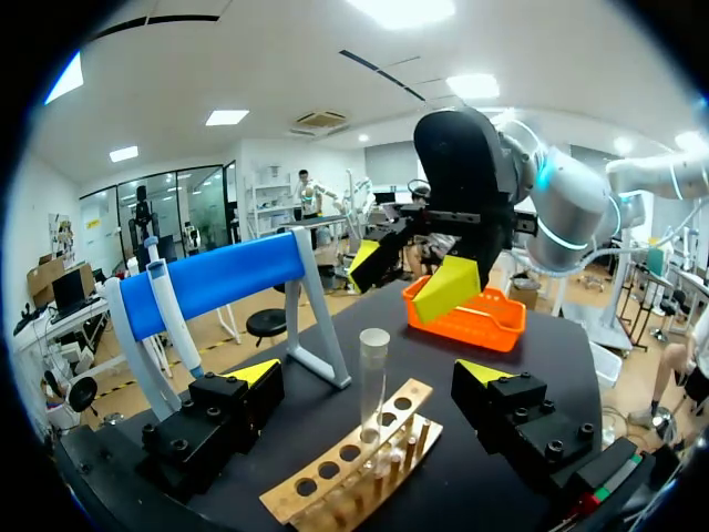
Guess how far the spot at 296,470 is from the lens.
=> 0.2 m
Which is further off, the spot at 301,303 or the spot at 466,337?
=> The spot at 301,303
What is the distance between the camera and the spot at 363,155?
=> 6.1 m
what depth is the spot at 450,384 at
=> 0.4 m
How far do you reckon the spot at 363,143 is from the spot at 363,155?
=> 0.8 m
need distance the spot at 296,470 to the spot at 301,303
=> 2.3 m
What's the depth to the spot at 503,286?
=> 1.7 m
Estimate the distance from the camera to the spot at 363,143.
=> 5.3 m
